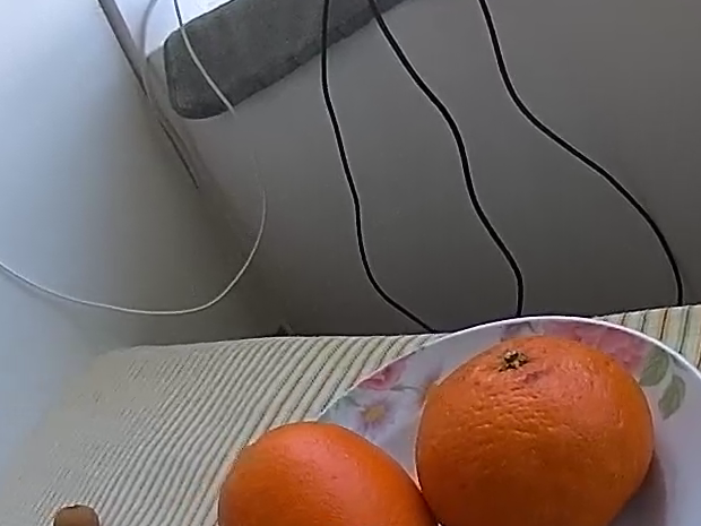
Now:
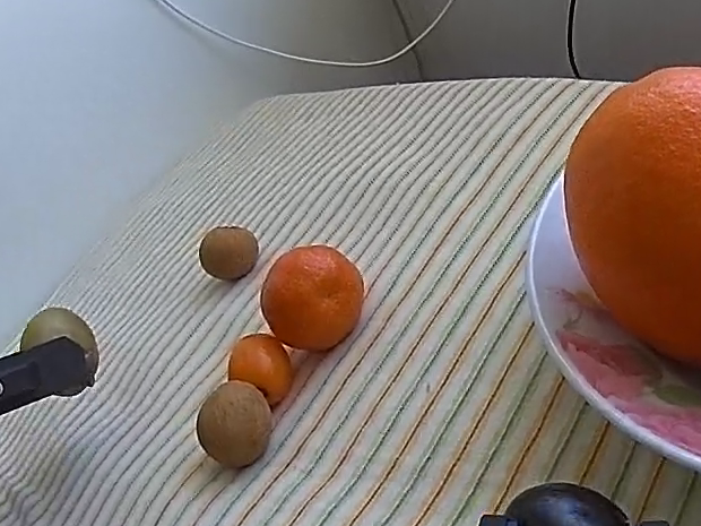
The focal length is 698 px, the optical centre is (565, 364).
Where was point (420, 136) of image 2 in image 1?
[213, 406]
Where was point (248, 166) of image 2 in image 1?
[96, 429]
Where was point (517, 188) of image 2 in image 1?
hidden
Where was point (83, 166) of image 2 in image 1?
out of view
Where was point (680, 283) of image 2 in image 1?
out of view
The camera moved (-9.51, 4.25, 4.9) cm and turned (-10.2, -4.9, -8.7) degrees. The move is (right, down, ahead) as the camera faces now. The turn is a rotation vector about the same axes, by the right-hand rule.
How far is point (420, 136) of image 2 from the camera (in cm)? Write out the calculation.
In image 1: (213, 406)
Lens distortion: too large to triangulate
Depth: about 32.8 cm
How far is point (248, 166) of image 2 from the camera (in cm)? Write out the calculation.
In image 1: (96, 429)
Lens distortion: too large to triangulate
Depth: about 37.2 cm
